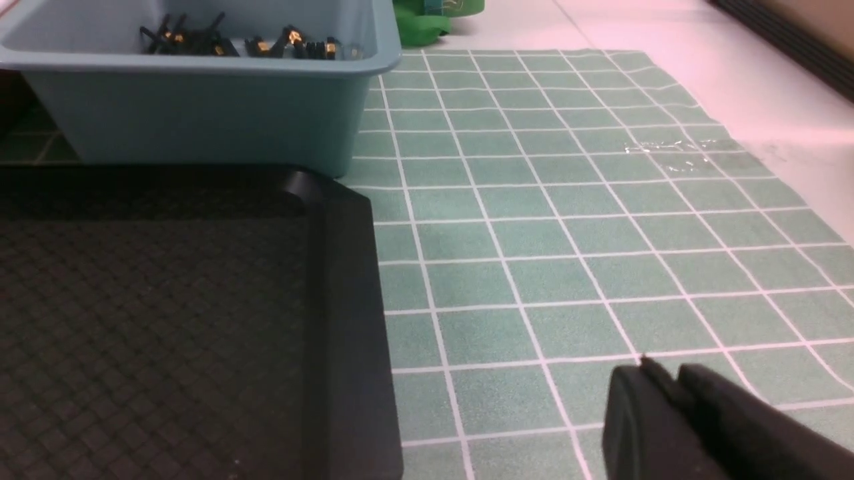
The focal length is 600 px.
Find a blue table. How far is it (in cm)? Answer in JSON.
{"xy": [567, 234], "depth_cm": 38.8}
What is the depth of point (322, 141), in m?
0.394
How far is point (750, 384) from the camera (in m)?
0.304
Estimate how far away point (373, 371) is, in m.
0.255
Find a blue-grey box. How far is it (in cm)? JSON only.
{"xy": [201, 113], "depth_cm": 36.5}
